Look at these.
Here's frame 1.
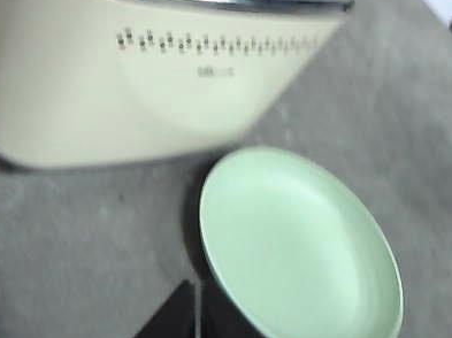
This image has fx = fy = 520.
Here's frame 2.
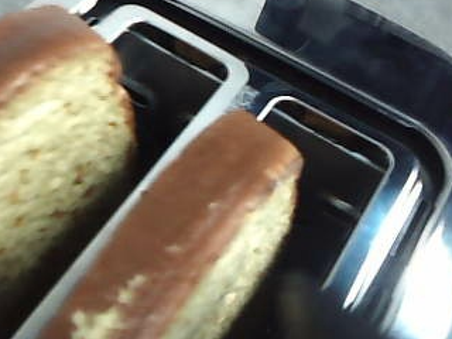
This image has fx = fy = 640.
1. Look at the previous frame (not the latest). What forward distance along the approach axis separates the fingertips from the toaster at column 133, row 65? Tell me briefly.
0.203 m ahead.
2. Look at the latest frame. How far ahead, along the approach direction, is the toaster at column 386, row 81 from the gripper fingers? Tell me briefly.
0.087 m.
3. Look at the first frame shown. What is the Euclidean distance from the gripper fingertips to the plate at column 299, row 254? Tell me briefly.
About 0.355 m straight-line.
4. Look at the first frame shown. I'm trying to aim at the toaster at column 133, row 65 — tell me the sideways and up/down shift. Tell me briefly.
Go 0.039 m to the left and 0.021 m up.
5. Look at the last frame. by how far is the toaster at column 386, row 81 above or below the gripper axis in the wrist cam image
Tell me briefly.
0.018 m up in the wrist view.
